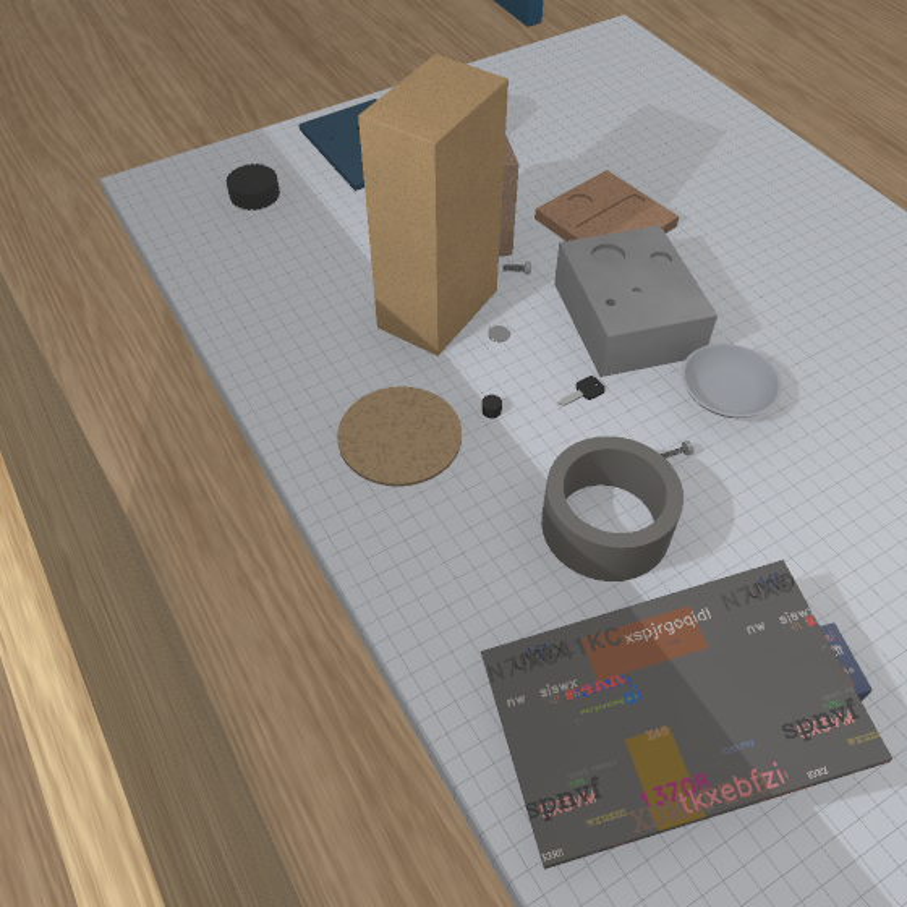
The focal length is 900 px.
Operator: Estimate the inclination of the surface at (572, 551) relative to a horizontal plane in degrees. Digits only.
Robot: 90
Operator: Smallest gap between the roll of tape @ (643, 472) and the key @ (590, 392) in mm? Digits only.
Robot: 74
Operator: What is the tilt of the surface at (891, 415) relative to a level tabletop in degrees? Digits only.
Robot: 0
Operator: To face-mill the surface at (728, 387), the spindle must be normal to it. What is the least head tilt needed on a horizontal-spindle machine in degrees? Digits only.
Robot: 90
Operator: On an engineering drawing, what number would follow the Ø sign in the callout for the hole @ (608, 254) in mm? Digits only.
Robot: 31
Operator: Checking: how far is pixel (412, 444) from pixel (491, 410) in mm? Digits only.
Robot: 74
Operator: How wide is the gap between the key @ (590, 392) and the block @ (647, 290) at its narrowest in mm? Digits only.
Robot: 5
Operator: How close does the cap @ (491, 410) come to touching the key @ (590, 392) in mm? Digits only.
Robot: 50
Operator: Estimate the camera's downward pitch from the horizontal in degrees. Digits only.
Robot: 53
